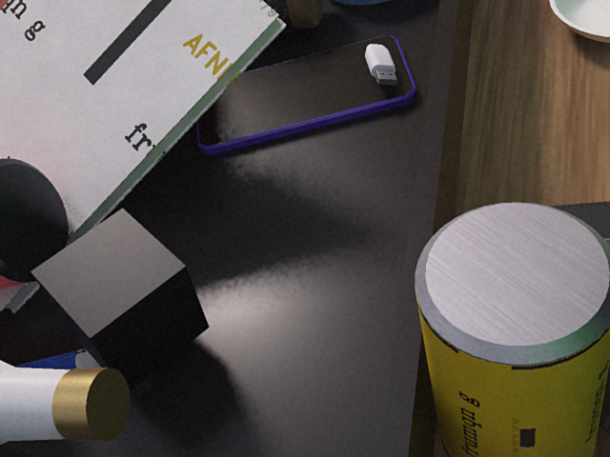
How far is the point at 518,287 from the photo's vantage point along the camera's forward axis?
0.796ft

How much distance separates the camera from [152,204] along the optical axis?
48.0 centimetres

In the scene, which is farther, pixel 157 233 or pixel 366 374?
pixel 157 233

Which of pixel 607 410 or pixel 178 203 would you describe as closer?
pixel 607 410

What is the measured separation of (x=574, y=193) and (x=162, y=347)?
237mm

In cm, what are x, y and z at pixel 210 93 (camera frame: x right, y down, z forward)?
(-5.3, -7.5, 41.9)

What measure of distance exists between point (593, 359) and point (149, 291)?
19.2cm

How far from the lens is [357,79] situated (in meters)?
0.504

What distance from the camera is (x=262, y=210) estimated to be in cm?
45.5

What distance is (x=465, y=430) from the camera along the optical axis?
0.926ft

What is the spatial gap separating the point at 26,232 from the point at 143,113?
0.092m

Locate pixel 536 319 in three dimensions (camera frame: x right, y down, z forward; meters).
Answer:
(0.072, 0.028, 0.234)

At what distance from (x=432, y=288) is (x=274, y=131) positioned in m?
0.261

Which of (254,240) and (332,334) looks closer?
(332,334)

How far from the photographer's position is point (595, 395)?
0.864ft

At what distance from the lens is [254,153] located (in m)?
0.490

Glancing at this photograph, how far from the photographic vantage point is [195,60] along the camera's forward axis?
0.420m

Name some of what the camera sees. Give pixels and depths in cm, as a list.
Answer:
- plug [380, 65]: 48.7 cm
- can [516, 331]: 23.3 cm
- cube [124, 297]: 34.1 cm
- phone [303, 96]: 50.4 cm
